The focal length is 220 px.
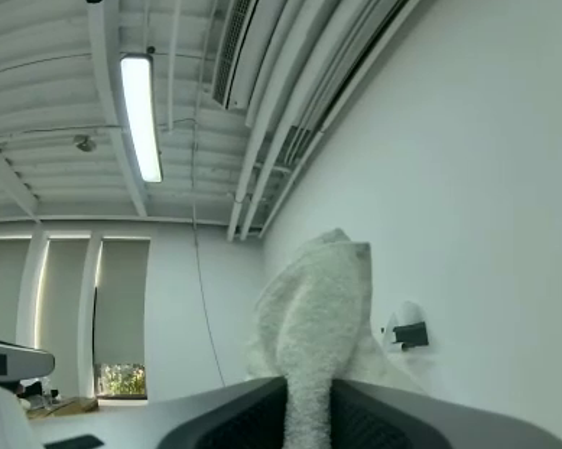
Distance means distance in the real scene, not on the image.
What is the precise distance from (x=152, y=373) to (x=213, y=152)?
2.577m

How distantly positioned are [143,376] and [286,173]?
2890 mm

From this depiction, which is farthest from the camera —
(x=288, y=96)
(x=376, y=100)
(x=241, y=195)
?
(x=241, y=195)

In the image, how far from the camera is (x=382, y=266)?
3.295 ft

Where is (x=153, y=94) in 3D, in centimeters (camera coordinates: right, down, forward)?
(-86.6, -90.8, 133.9)

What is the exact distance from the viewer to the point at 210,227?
3218 millimetres

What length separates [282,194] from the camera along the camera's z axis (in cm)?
232.4

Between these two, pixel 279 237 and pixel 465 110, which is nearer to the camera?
pixel 465 110

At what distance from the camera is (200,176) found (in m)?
2.544

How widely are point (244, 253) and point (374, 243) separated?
91.91 inches

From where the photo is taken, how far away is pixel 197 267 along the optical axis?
2860 mm

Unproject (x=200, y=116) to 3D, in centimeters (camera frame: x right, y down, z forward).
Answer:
(-71.9, -97.2, 187.1)

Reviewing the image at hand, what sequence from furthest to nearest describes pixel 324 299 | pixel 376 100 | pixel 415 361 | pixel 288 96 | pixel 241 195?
pixel 241 195 > pixel 288 96 > pixel 376 100 > pixel 415 361 > pixel 324 299

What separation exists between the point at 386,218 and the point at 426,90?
656 millimetres

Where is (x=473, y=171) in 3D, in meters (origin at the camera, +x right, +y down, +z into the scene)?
(0.679, -0.227, 0.623)

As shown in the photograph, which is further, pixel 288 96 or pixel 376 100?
pixel 288 96

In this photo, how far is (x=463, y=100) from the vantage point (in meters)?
0.664

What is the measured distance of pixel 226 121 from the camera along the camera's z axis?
1.964m

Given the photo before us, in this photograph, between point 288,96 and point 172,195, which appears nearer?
point 288,96

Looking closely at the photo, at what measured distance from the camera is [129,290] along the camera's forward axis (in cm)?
245.8

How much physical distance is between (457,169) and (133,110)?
1.930 metres

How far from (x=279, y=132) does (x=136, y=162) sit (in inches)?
61.68

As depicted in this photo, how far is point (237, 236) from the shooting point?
3.190 meters
